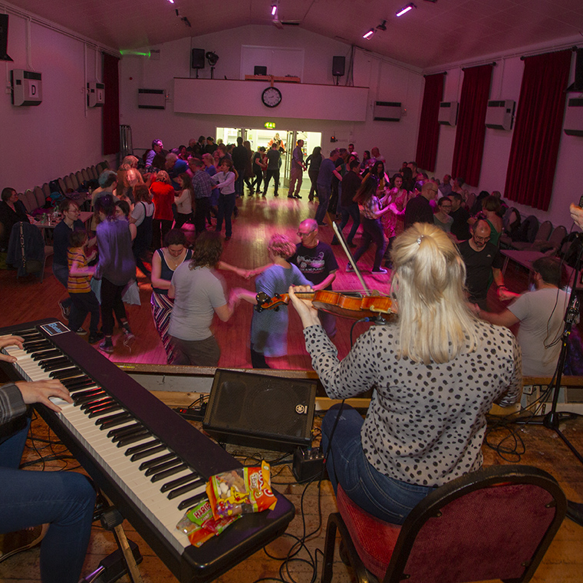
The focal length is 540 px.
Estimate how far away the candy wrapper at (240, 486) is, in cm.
141.9
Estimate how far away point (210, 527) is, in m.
1.36
